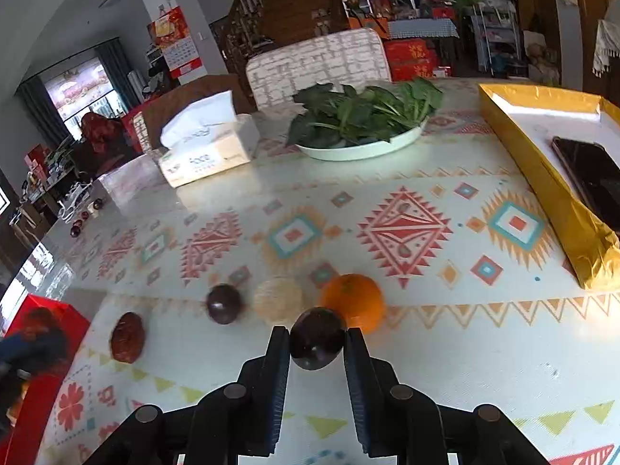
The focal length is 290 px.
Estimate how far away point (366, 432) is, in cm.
6.4
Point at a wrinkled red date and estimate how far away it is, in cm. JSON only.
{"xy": [126, 336], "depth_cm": 19.2}
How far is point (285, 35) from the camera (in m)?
2.90
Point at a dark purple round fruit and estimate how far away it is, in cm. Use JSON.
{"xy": [316, 344], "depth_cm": 11.3}
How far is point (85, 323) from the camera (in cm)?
24.5
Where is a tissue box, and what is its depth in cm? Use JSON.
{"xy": [204, 154], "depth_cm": 37.0}
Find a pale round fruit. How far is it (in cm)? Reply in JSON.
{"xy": [277, 302], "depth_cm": 16.9}
